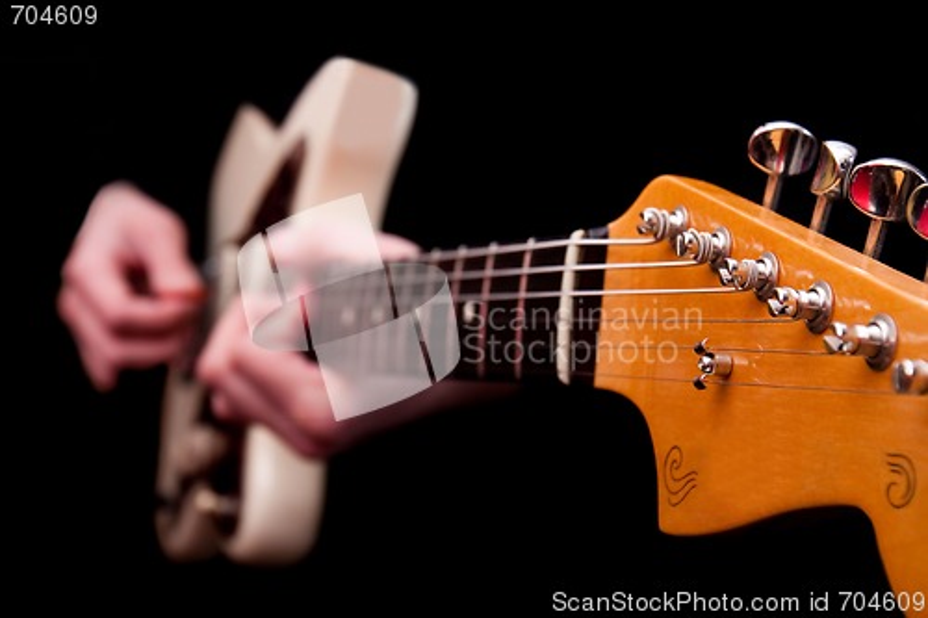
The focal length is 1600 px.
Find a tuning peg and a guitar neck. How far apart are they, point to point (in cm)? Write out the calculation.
Tuning peg: pixel (830, 179), depth ≈ 54.7 cm
Guitar neck: pixel (476, 310), depth ≈ 70.7 cm
Offset across the image ≈ 12.8 cm
Depth offset = 70.7 − 54.7 = 16.0 cm
Distance = √(offset across the image² + depth offset²) = √(12.8² + 16.0²) = 20.5 cm
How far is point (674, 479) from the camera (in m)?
0.595
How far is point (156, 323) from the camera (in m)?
0.977
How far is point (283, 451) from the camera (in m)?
0.881
